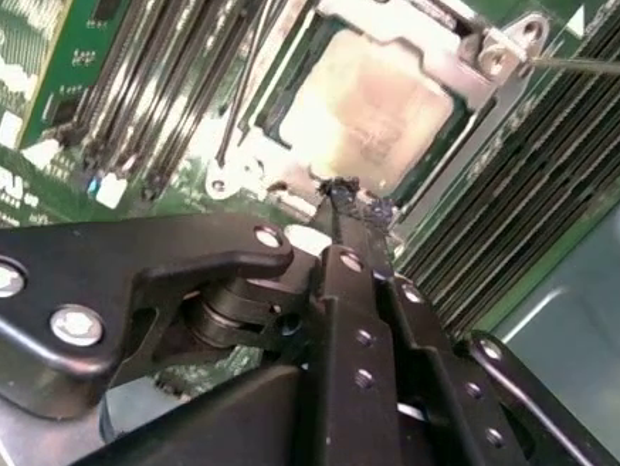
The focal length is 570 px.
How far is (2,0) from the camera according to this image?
17.1 cm

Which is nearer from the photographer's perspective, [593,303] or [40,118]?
[40,118]

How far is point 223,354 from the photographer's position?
0.360 feet

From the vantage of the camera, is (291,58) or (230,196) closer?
(291,58)

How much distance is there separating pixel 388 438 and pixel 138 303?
1.69 inches

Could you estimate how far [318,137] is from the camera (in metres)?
0.179

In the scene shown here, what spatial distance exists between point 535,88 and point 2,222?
190mm

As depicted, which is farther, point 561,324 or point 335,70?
point 561,324

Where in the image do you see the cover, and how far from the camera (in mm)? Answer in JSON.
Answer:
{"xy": [474, 47], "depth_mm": 169}

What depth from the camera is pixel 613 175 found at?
0.614 feet

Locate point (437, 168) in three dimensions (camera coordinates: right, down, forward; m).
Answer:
(0.041, -0.021, 0.185)

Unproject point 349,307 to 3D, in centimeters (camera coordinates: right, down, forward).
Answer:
(0.7, 1.4, 10.2)

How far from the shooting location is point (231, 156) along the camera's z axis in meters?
0.186

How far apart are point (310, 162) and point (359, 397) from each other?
0.115m

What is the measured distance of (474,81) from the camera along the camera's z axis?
0.171 meters

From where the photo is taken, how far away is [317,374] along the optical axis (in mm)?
81

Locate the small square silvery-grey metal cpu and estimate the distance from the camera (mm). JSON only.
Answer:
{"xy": [363, 110], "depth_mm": 174}

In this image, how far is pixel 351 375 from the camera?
8.1 centimetres

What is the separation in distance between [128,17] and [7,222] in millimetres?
92
